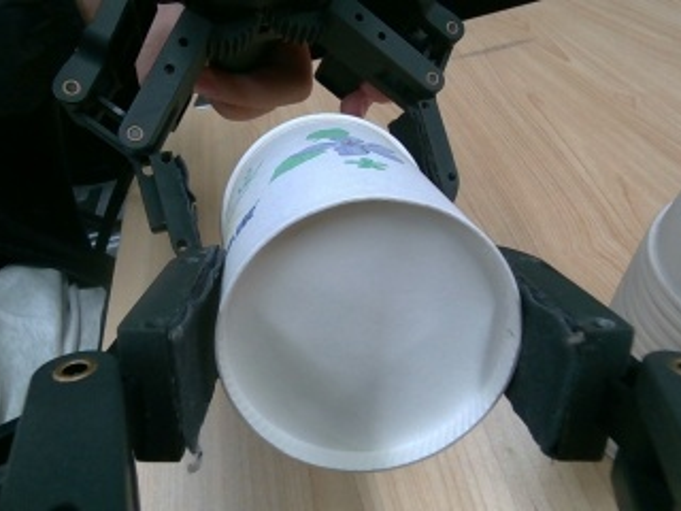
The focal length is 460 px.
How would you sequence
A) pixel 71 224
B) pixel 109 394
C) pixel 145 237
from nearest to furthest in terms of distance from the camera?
pixel 109 394 < pixel 145 237 < pixel 71 224

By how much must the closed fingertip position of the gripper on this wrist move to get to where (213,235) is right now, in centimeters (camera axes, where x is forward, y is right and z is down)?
(22.4, -9.6, -2.1)

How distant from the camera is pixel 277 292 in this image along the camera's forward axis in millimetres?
79

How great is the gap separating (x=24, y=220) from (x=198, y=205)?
7.13 inches

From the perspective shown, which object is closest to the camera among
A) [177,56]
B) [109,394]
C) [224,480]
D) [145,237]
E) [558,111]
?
[109,394]

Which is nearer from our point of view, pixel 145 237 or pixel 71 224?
pixel 145 237

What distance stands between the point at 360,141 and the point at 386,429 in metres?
0.061

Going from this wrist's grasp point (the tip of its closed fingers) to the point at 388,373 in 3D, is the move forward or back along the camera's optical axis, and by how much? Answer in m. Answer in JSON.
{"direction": "back", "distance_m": 0.028}

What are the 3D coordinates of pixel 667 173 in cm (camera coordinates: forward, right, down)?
(31.1, 21.2, -5.3)

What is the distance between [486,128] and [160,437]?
35.7cm

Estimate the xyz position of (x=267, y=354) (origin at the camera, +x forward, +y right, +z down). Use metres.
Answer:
(0.082, -0.013, 0.018)

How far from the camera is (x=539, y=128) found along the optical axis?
362 millimetres

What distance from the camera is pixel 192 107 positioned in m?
0.469

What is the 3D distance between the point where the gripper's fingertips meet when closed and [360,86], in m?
0.107

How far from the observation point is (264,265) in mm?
77

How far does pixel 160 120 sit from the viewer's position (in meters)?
0.149

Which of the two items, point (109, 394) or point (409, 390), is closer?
point (109, 394)

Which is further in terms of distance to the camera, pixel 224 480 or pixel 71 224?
pixel 71 224

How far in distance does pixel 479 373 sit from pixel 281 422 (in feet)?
0.123

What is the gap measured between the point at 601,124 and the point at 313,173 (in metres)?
0.344

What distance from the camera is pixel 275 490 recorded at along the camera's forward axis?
0.214m

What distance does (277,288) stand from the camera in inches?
3.09

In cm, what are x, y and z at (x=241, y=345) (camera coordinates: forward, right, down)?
(8.1, -1.8, 1.6)

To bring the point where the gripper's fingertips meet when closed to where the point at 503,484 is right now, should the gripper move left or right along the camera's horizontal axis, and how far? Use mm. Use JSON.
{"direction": "right", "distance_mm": 68}

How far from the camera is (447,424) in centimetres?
8.7

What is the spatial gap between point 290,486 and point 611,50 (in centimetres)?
44.1

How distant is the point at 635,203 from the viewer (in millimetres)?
299
